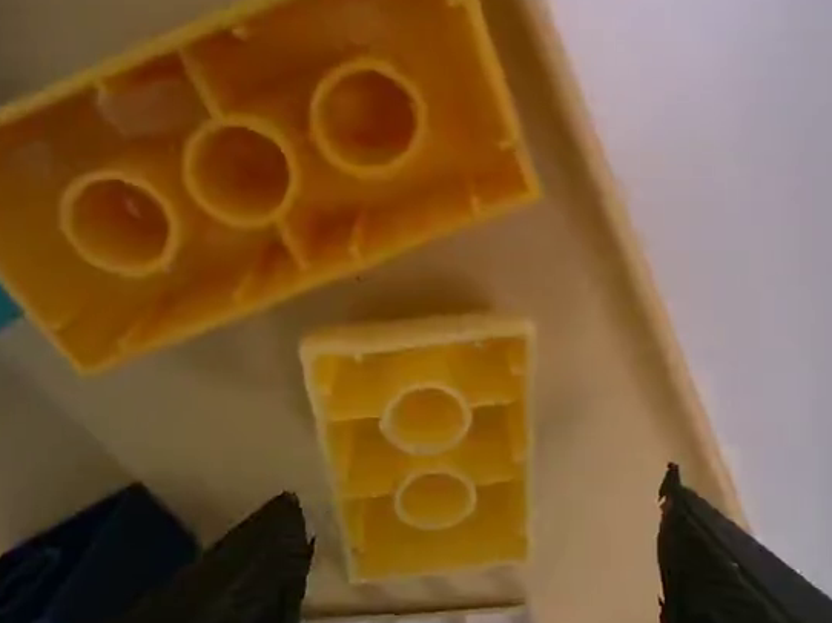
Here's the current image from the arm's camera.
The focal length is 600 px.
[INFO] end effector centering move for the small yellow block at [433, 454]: left: 1cm; up: 1cm
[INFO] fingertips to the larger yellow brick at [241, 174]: 6cm
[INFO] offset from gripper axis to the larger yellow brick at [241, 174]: left: 3cm; up: 5cm
